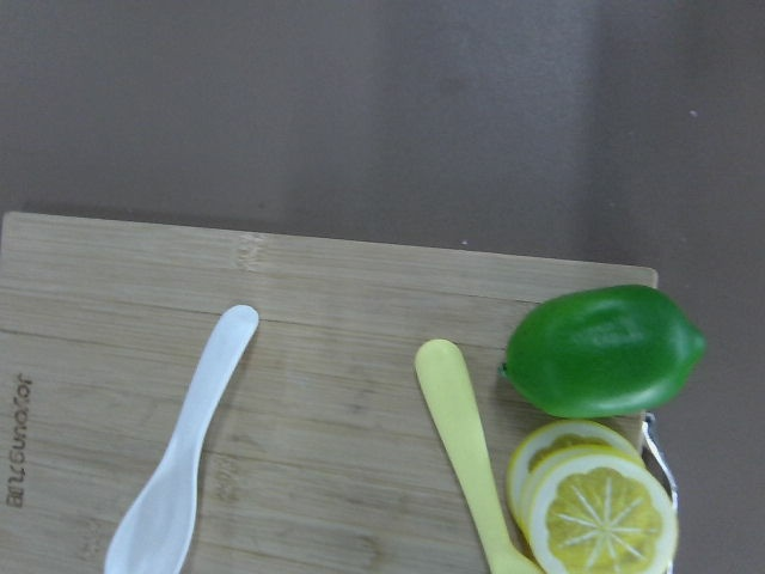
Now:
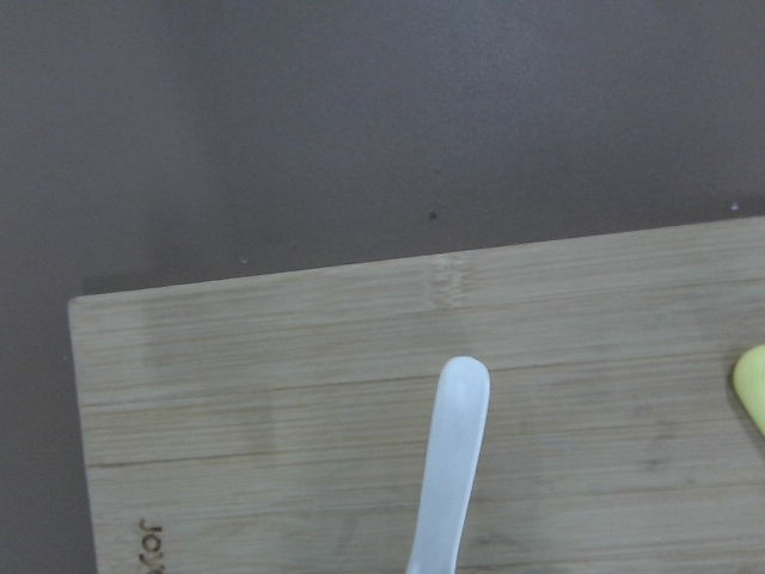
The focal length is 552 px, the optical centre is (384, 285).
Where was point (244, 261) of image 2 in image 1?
[128, 209]
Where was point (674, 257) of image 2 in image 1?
[399, 266]
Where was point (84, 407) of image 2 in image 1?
[1, 287]
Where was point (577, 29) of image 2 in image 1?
[384, 89]
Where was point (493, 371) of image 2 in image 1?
[264, 320]
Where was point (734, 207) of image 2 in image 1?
[464, 242]
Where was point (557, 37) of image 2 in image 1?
[369, 92]
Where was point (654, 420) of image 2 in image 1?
[363, 377]
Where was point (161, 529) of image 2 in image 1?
[31, 382]
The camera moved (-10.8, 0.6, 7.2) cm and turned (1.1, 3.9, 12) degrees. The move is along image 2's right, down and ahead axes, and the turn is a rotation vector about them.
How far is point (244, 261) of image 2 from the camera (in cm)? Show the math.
Same point in image 1: (128, 209)
Lens distortion: small
Without the rotation = (128, 209) rotated by (-1.1, -3.9, -12) degrees = (72, 278)
Parallax in x = 72 − 244 = -172 px
Pixels from centre = 72 − 384 = -312 px
Depth = (focal length × move right − pixels from centre × move ahead) ÷ parallax = (552 × (-10.8) − (-312) × 7.2) ÷ (-172) = (-5961.6 − (-2246.4)) ÷ (-172) = -3715.2 ÷ (-172) = 21.6 cm
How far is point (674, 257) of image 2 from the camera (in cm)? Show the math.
Same point in image 1: (399, 266)
Lens distortion: small
Without the rotation = (399, 266) rotated by (-1.1, -3.9, -12) degrees = (359, 278)
Parallax in x = 359 − 674 = -315 px
Pixels from centre = 359 − 384 = -25 px
Depth = (focal length × move right − pixels from centre × move ahead) ÷ parallax = (552 × (-10.8) − (-25) × 7.2) ÷ (-315) = (-5961.6 − (-180)) ÷ (-315) = -5781.6 ÷ (-315) = 18.4 cm
